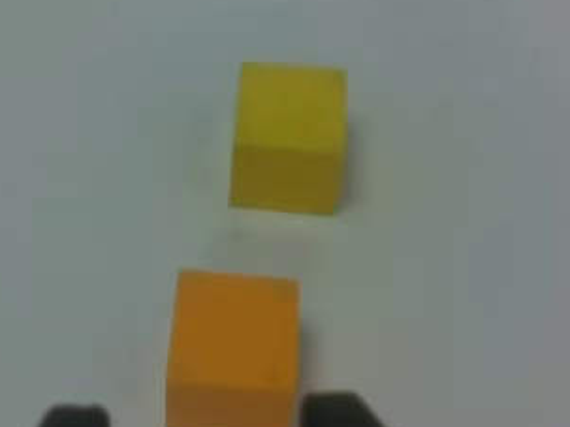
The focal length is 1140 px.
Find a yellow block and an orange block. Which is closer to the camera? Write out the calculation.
Yellow block: at (288, 136), depth: about 41.3 cm
Orange block: at (232, 354), depth: about 36.2 cm
Compare the depths: 36.2 < 41.3
Answer: orange block
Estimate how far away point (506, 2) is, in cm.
51.2
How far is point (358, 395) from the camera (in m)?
0.39
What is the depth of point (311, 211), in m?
0.44
